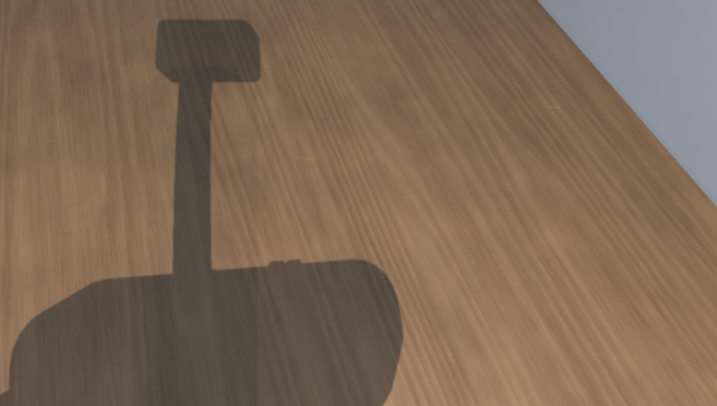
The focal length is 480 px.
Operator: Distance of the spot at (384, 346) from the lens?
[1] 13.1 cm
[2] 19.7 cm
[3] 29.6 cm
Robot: [3]
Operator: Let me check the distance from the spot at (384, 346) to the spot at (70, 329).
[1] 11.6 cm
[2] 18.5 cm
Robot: [2]
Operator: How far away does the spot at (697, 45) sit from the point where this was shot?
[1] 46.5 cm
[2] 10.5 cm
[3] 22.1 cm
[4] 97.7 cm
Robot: [1]
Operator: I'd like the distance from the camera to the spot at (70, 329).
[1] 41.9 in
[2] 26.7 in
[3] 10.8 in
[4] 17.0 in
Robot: [3]
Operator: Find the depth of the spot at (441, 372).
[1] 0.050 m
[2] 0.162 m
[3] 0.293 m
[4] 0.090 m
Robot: [3]
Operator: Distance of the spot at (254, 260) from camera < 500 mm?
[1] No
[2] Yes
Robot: [2]
